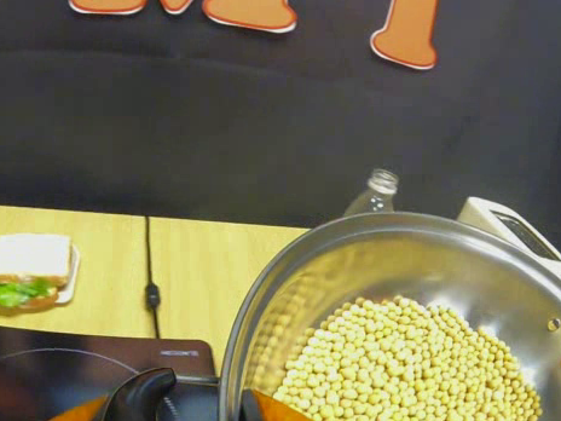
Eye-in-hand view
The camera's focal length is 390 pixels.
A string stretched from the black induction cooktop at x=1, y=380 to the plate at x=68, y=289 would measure 0.196 metres.
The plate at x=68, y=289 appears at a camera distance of 0.426 metres.
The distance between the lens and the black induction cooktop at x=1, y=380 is 0.242 metres.
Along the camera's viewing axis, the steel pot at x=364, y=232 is 0.238 metres out.
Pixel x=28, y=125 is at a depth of 0.557 metres.
